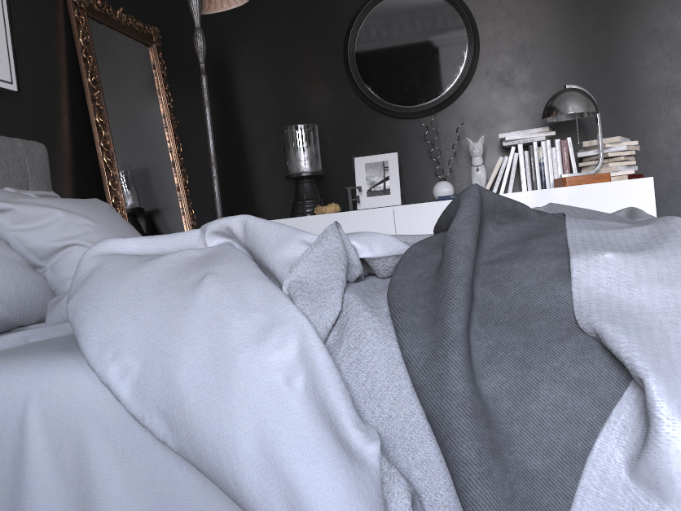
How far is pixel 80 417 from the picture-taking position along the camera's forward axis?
4.17 feet

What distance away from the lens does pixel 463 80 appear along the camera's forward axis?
4806 mm

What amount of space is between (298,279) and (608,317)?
549 mm

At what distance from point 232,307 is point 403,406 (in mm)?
369

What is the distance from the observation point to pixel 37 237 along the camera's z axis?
235 centimetres

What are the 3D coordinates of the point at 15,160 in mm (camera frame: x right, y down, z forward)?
(-1332, -391, 2975)

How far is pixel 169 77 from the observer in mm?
4900

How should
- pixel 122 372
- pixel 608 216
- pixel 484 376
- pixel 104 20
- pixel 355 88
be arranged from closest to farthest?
pixel 484 376
pixel 122 372
pixel 608 216
pixel 104 20
pixel 355 88

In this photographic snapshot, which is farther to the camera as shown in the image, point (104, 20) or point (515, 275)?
point (104, 20)

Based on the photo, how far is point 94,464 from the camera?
1262mm

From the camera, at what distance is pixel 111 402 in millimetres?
1259

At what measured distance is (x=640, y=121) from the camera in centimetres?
464

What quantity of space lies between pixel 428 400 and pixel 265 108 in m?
4.41

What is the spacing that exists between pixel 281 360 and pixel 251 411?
95 millimetres

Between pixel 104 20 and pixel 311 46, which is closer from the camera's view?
pixel 104 20

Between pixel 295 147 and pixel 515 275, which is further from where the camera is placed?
pixel 295 147

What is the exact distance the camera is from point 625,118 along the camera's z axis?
4656mm

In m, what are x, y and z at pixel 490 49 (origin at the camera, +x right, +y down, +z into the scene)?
(1.00, -1.37, 4.81)

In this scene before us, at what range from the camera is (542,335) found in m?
1.04

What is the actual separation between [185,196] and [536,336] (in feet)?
12.5

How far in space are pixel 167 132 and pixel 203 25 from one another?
1104 millimetres

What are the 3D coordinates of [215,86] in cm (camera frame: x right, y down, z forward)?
(-90, -122, 524)

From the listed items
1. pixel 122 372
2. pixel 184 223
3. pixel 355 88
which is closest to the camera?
pixel 122 372
